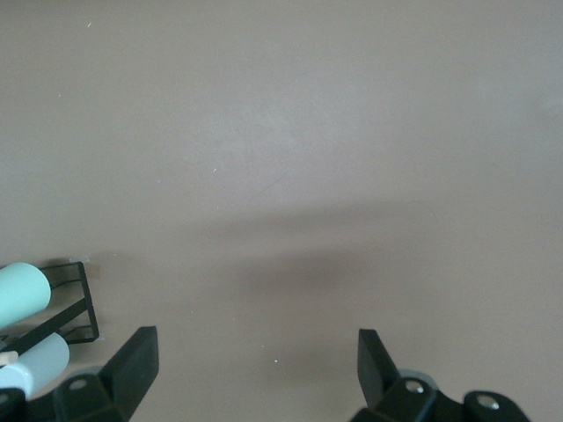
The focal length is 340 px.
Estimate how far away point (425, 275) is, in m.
0.541
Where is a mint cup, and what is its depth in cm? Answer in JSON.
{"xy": [18, 294], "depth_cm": 41.9}
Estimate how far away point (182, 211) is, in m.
0.527
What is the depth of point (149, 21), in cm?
49.0
